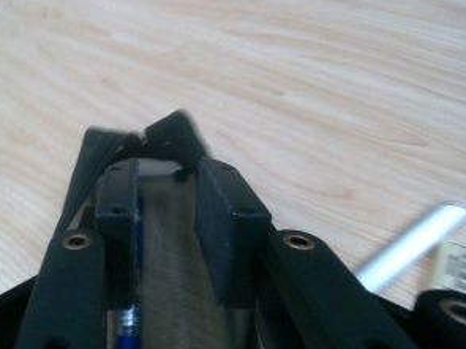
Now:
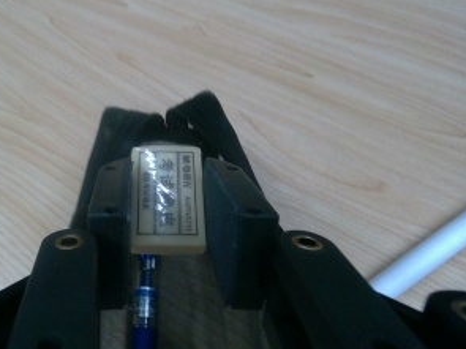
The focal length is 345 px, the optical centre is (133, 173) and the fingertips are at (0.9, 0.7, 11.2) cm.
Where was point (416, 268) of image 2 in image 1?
[386, 269]
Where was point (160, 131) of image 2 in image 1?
[139, 148]
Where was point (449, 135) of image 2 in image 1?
[410, 144]
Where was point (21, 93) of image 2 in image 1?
[11, 118]
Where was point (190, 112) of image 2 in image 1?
[167, 130]
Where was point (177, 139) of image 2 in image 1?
[156, 155]
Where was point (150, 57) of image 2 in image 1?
[133, 81]
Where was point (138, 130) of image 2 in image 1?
[117, 147]
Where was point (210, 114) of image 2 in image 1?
[187, 131]
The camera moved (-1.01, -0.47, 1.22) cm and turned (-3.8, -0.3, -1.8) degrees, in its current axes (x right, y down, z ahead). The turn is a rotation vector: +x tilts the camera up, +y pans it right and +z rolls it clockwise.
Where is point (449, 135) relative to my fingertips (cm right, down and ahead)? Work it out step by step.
Match in image 1: (410, 144)
Lens distortion: small
Without the rotation = (410, 144) rotated by (3.8, 0.3, 1.8) degrees = (416, 130)
Shift in x = 416 − 449 = -33 px
Pixels from centre = 416 − 133 = 283 px
Depth = (focal length × move right − pixels from centre × move ahead) ÷ shift = (345 × (-1.01) − 283 × 1.22) ÷ (-33) = (-348.45 − 345.26) ÷ (-33) = -693.71 ÷ (-33) = 21.0 cm
Right of the camera ≈ 19.4 cm
Down from the camera ≈ -2.4 cm
From the fingertips = (right, down, depth) − fingertips = (19.4, -2.4, 21.0) − (0.9, 0.7, 11.2) = (18.5, -3.1, 9.8) cm
Between the fingers? no
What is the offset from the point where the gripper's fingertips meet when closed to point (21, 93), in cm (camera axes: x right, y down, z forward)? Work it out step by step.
Match in image 1: (11, 118)
Lens distortion: small
Without the rotation = (11, 118) rotated by (3.8, 0.3, 1.8) degrees = (14, 91)
Shift in x = 14 − 21 = -7 px, too small to triangulate
Estimated depth ≈ 28.7 cm
Right of the camera = (x − centre x) × depth ÷ focal length = (21 − 133) × 28.7 ÷ 345 = -9.3 cm
Down from the camera = (y − centre y) × depth ÷ focal length = (93 − 173) × 28.7 ÷ 345 = -6.7 cm
From the fingertips = (right, down, depth) − fingertips = (-9.3, -6.7, 28.7) − (0.9, 0.7, 11.2) = (-10.2, -7.4, 17.5) cm
Between the fingers? no
